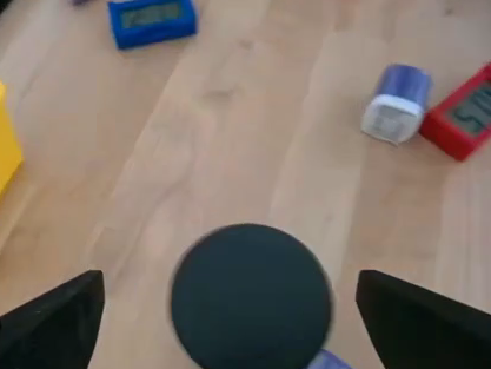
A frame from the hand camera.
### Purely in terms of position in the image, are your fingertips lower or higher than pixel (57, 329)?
higher

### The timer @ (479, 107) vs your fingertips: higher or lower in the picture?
higher

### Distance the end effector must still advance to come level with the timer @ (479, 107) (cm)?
~14 centimetres

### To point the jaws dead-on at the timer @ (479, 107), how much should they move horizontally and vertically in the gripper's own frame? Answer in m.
right 0.16 metres / up 0.04 metres

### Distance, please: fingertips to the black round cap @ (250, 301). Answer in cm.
~1 centimetre

